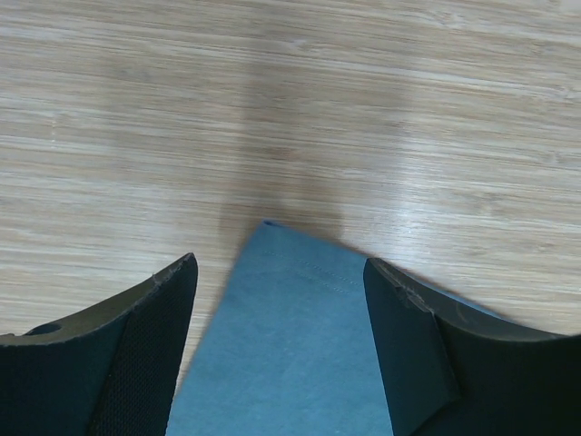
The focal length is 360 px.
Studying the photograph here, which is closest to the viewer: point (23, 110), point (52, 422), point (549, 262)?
point (52, 422)

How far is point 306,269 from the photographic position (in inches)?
7.02

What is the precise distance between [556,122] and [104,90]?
201 mm

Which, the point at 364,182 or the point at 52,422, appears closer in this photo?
the point at 52,422

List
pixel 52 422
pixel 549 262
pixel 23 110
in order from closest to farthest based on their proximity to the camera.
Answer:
pixel 52 422 → pixel 23 110 → pixel 549 262

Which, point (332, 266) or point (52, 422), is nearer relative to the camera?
point (52, 422)

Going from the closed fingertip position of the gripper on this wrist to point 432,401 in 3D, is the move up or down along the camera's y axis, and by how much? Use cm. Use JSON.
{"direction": "down", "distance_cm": 2.5}

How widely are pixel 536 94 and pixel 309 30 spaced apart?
10.5cm

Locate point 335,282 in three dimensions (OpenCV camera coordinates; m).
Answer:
(0.022, 0.032, 0.181)

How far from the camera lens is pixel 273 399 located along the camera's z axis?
0.660 ft

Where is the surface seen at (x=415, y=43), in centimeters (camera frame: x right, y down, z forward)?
(5.3, -7.5, 15.0)

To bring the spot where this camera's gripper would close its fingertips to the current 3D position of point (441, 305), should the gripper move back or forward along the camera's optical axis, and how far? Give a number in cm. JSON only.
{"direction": "back", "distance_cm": 5.7}

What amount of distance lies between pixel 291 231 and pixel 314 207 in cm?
1.6

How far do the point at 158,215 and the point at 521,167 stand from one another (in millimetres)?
173

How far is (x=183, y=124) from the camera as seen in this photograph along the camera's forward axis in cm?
15.6

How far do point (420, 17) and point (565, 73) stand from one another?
7.0cm

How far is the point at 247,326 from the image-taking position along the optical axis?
18.7 centimetres

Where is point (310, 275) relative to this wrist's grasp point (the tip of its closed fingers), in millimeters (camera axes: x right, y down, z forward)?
(13, 10, 30)

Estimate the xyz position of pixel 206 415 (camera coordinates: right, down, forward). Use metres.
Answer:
(-0.049, 0.112, 0.203)

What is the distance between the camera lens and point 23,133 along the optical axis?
154 millimetres

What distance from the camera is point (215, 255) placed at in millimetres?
174

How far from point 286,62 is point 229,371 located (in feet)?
0.522

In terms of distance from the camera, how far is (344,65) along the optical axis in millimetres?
151

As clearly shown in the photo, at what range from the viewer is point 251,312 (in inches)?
7.26

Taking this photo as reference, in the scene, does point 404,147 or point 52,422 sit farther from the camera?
point 404,147

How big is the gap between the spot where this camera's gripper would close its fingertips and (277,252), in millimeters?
26

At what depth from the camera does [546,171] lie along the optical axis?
168 millimetres
